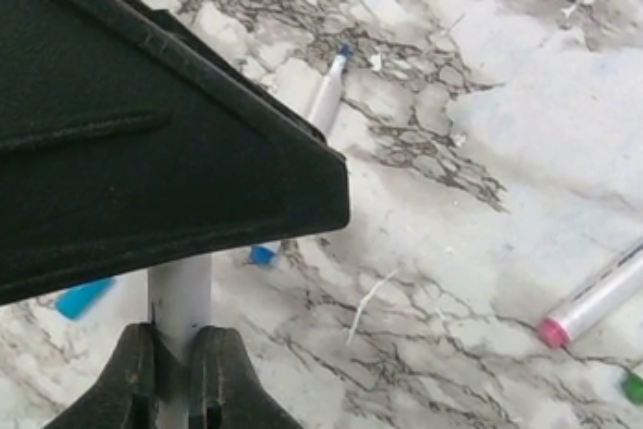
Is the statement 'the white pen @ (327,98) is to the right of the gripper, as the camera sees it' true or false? true
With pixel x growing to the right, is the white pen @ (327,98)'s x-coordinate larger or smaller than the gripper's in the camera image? larger
